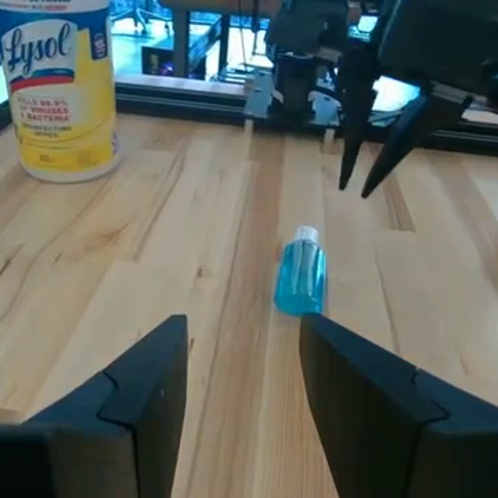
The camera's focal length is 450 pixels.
<question>Is the small white-capped blue bottle seen at 302,270 positioned to the left or right of the gripper in this frame?</question>
<answer>right</answer>
<question>How far forward must the end effector still travel before its fingertips come level with the small white-capped blue bottle seen at 302,270? Roughly is fine.</question>
<answer>9 in</answer>
